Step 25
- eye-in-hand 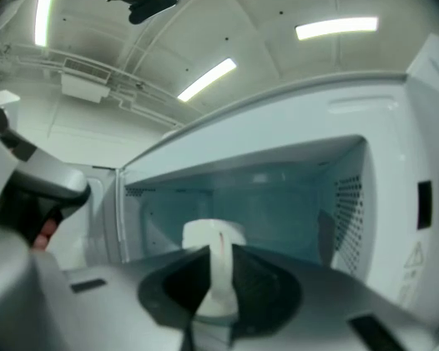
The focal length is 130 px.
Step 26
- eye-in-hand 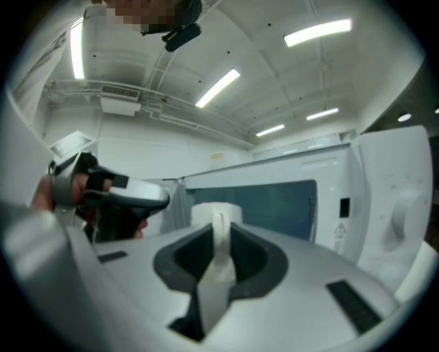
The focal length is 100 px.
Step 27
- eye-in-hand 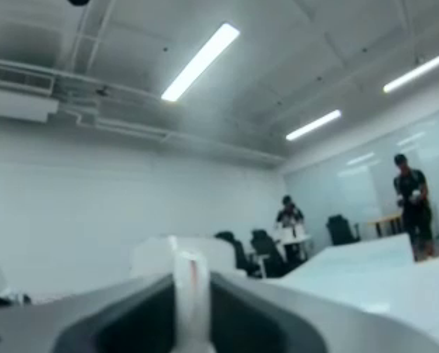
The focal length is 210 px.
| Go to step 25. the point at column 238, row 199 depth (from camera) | 13.6 inches. |
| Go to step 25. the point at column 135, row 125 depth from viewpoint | 106.8 inches. |
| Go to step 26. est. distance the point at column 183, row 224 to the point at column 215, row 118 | 172.9 inches. |
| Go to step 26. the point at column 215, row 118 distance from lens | 155.1 inches. |
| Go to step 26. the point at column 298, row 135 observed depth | 159.7 inches. |
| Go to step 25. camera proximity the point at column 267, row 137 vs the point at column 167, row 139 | The point at column 267, row 137. |
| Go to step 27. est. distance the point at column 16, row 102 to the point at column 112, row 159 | 65.1 inches. |
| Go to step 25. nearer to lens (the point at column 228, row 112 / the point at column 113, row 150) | The point at column 228, row 112. |
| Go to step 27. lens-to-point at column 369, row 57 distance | 131.1 inches. |
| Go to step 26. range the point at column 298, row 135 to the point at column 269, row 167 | 219.7 inches. |
